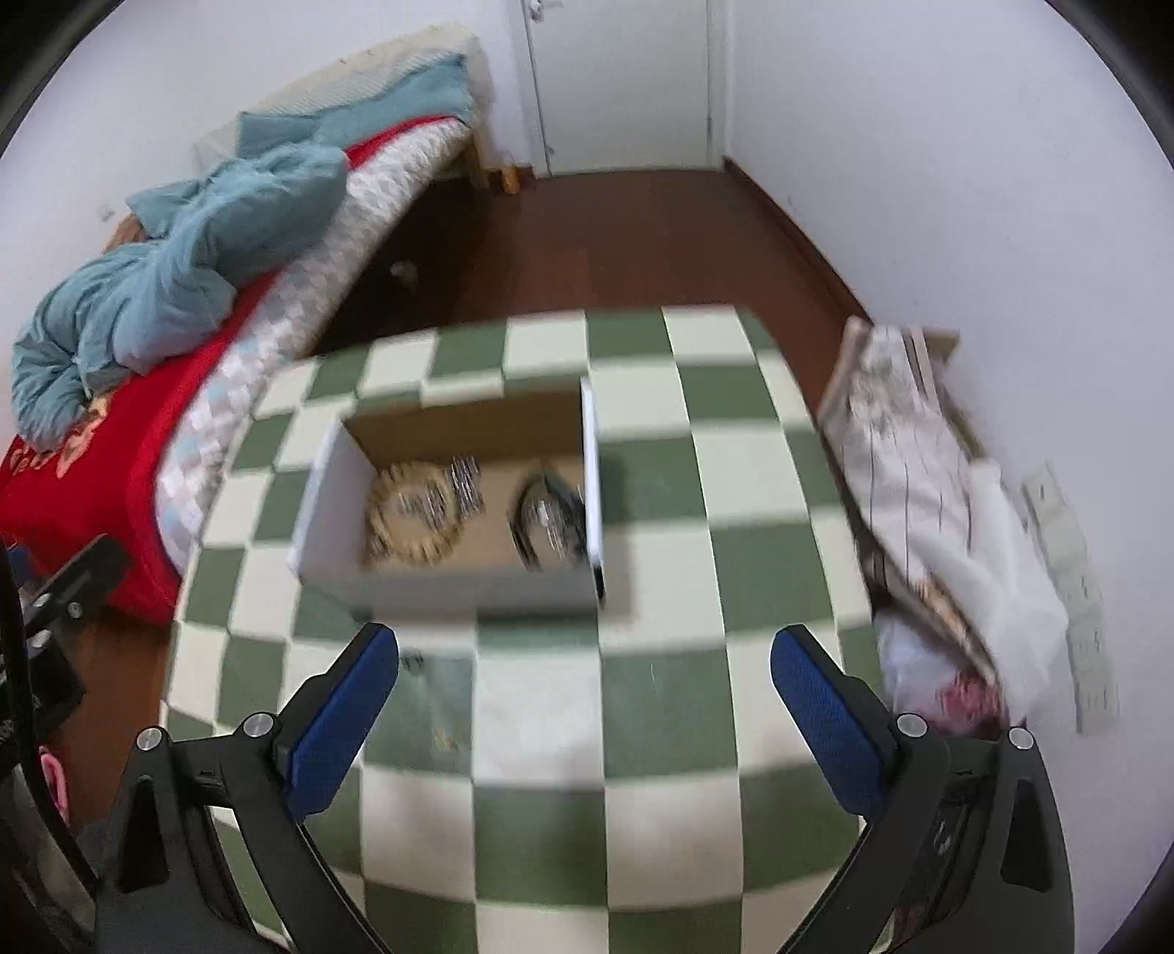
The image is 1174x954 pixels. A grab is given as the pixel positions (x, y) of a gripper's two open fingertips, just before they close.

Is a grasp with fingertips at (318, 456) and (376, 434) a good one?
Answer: No

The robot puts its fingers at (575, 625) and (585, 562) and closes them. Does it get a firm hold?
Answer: No

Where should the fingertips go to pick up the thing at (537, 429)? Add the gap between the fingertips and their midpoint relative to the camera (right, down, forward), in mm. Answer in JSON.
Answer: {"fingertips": [[466, 621], [475, 561]], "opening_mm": 36, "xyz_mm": [-64, 52, 247]}

